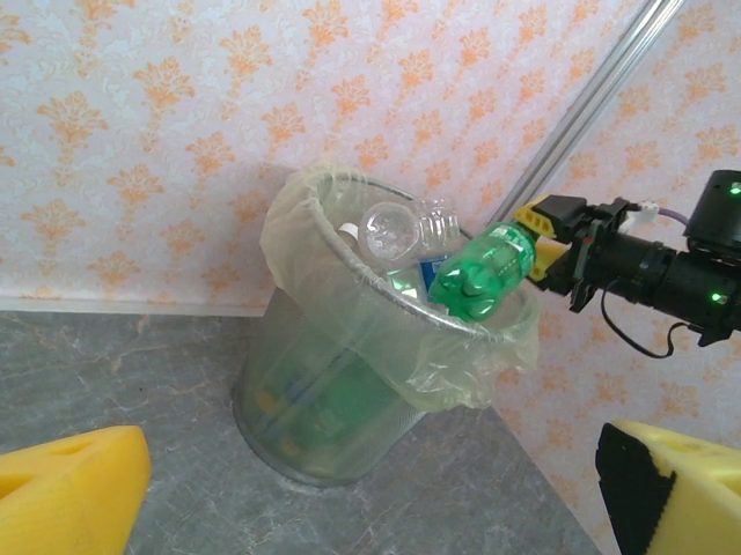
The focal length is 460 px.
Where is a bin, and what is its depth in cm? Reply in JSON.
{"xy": [351, 361], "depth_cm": 40.6}
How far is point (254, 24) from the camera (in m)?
0.47
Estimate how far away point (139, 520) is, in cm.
40.5
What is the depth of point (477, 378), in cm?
40.1
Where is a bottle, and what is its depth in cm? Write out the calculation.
Pixel: (492, 265)
Endpoints: (462, 249), (508, 292)
Apparent span = sqrt((508 - 462)**2 + (292 - 249)**2) = 63 px
Real span ~ 5.4 cm
Depth = focal length * real span / apparent span = 460 * 5.4 / 63 = 39.4 cm
